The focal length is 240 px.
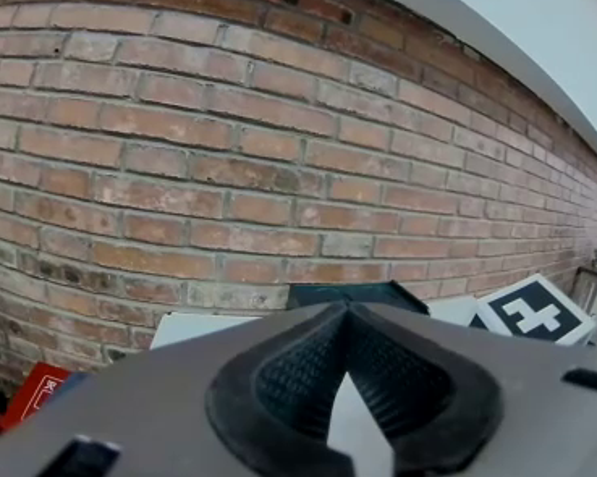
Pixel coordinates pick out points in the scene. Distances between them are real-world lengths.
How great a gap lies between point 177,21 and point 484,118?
766 mm

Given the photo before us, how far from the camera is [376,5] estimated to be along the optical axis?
35.1 cm

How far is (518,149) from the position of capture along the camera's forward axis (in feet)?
1.807

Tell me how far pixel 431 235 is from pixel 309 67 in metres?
0.480

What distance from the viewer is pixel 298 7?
1.105 feet

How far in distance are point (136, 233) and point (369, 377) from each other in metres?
0.458

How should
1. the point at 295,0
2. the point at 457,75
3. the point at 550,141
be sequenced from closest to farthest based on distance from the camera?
the point at 295,0, the point at 457,75, the point at 550,141

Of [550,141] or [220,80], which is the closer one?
[220,80]

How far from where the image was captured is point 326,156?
0.442 metres

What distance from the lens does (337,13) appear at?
35.0cm

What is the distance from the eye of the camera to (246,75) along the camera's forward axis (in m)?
0.370

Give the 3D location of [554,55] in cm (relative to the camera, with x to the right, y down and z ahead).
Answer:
(67.5, -46.0, 30.8)

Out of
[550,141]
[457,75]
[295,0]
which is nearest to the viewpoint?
[295,0]

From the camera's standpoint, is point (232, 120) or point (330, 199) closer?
point (232, 120)

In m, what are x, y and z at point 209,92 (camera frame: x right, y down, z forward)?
(-0.163, -0.241, 0.370)

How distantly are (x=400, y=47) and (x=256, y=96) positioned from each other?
1.106ft

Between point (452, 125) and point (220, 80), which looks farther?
point (452, 125)

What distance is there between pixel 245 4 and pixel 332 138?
0.309 m

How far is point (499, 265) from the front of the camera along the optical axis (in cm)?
67.0

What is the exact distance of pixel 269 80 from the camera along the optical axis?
1.244 feet

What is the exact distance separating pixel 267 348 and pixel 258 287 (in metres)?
0.427

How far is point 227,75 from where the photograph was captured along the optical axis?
36.4 cm

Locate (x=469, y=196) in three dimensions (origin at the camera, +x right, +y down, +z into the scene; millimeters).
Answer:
(461, -98, 552)
